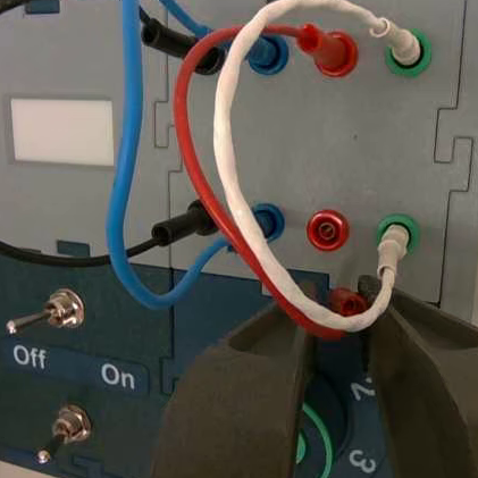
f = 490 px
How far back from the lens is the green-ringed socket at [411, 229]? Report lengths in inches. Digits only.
6.0
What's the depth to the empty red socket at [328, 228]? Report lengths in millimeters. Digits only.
162
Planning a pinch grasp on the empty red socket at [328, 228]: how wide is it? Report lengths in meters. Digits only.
0.014
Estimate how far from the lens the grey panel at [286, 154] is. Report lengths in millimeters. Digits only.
163
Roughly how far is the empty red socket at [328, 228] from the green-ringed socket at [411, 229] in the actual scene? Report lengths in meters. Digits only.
0.027
